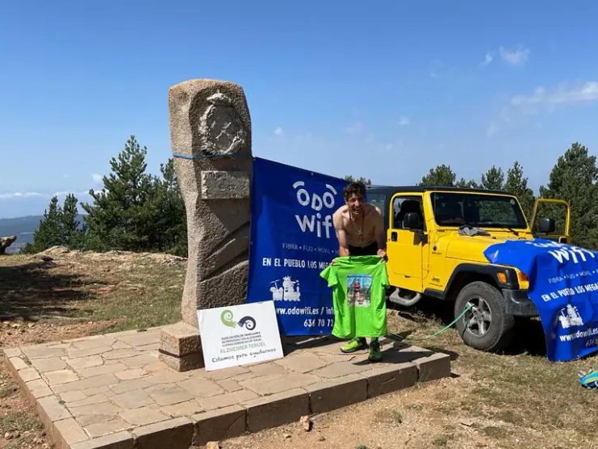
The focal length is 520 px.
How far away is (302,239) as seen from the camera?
528 centimetres

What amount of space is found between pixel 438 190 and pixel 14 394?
5.21m

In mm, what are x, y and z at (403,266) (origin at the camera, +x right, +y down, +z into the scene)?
(1416, 576, 6972)

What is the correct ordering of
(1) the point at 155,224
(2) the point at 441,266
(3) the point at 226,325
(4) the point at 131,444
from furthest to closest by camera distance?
(1) the point at 155,224, (2) the point at 441,266, (3) the point at 226,325, (4) the point at 131,444

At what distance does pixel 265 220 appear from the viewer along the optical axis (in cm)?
498

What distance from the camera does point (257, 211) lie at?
4.90 m

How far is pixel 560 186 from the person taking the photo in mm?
26077

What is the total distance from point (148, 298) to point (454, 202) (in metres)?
5.61

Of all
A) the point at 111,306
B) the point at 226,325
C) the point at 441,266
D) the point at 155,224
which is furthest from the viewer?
the point at 155,224

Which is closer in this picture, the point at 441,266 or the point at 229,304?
the point at 229,304

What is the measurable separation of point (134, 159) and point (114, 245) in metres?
4.27

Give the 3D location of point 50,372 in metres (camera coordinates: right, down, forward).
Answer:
(-2.14, 1.28, 4.60)

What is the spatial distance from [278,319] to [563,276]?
3.04m

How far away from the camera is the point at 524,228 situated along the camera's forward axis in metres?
6.86

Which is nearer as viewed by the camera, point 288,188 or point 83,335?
point 288,188

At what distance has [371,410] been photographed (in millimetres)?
4036

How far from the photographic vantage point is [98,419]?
3508 millimetres

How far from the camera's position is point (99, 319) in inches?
302

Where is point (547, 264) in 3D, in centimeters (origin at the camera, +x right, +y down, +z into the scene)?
(261, 42, 531)

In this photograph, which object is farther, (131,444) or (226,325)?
(226,325)

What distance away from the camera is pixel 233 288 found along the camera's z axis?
15.8 ft

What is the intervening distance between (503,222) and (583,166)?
26022 mm

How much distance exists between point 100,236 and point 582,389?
2198cm
